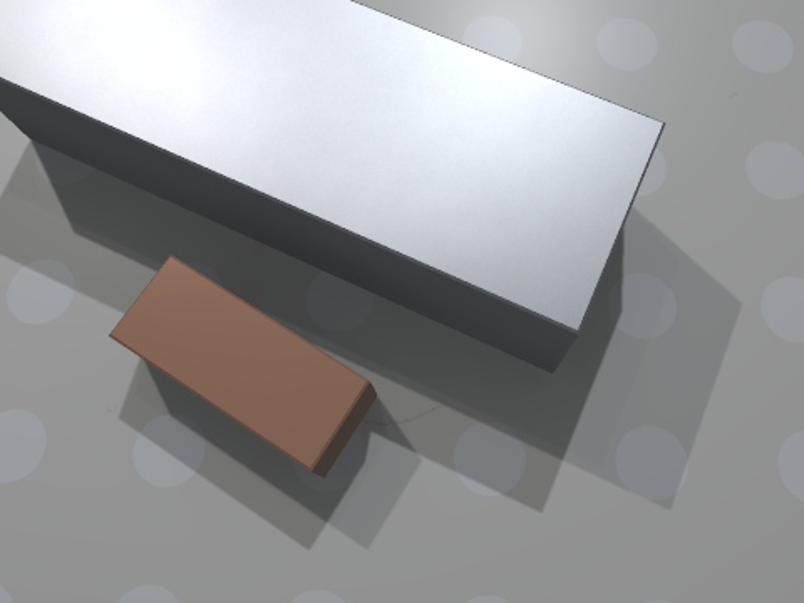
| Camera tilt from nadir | 15° |
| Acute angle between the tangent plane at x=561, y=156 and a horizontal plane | 0° |
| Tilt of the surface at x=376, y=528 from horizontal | 0° |
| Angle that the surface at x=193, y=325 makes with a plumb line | 90° |
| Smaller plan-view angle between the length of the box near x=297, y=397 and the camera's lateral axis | 33° |
